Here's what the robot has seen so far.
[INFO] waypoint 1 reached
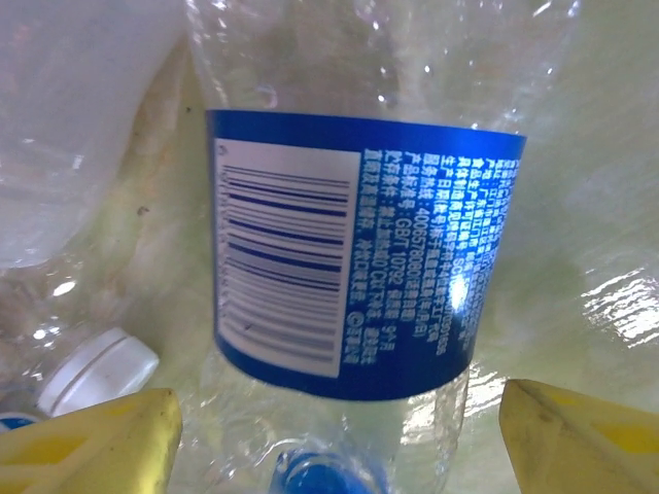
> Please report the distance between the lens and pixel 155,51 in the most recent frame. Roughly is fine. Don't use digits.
twelve centimetres
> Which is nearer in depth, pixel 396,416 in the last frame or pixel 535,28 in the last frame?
pixel 535,28 in the last frame
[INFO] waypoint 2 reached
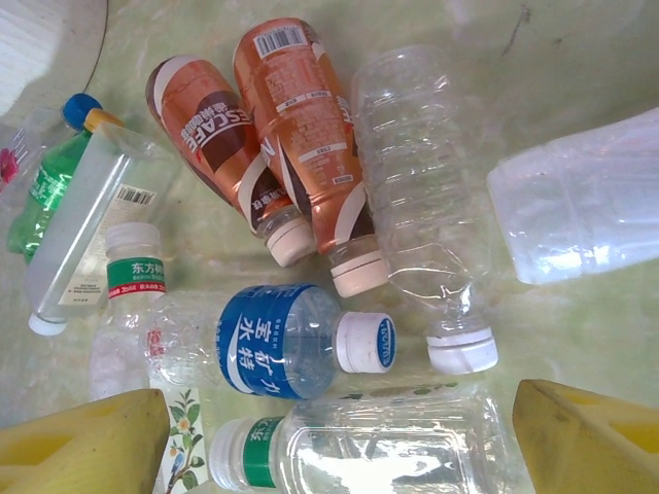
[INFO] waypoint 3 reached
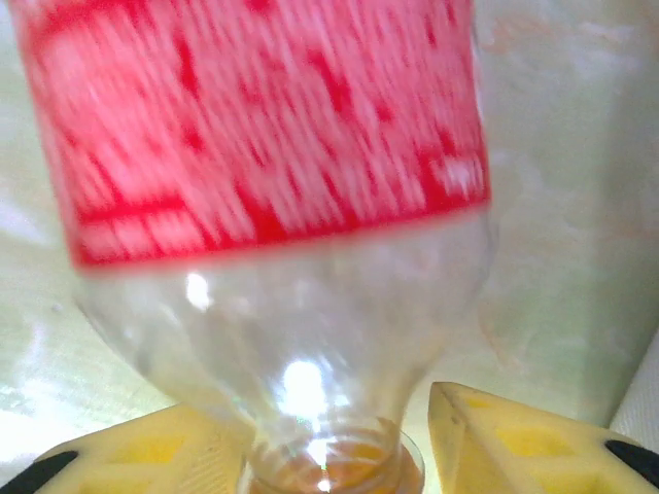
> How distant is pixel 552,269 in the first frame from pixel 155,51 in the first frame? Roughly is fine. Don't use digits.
thirteen centimetres
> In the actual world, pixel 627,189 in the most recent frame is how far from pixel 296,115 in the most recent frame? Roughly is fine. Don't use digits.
nine centimetres
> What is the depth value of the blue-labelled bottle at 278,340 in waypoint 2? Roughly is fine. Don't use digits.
twenty centimetres
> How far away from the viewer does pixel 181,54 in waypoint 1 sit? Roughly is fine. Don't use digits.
twelve centimetres
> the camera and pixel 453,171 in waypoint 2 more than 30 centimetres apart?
no
